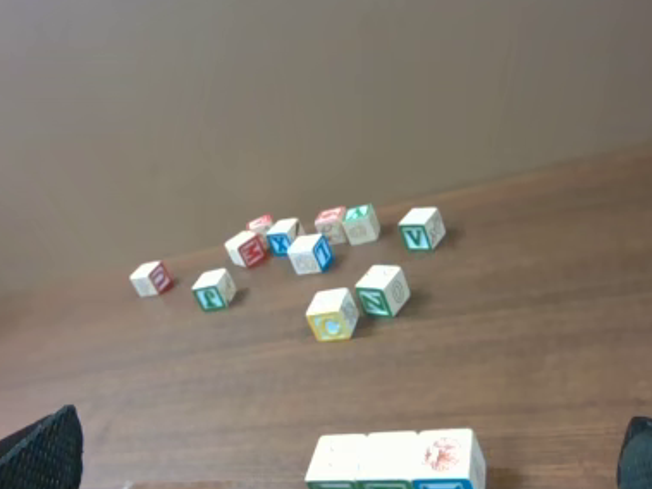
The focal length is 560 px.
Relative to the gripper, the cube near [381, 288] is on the right.
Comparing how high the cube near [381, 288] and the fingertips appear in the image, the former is higher.
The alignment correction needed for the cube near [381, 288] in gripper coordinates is 2.2 cm to the right and 14.8 cm down.
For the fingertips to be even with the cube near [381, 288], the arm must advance 31.3 cm.
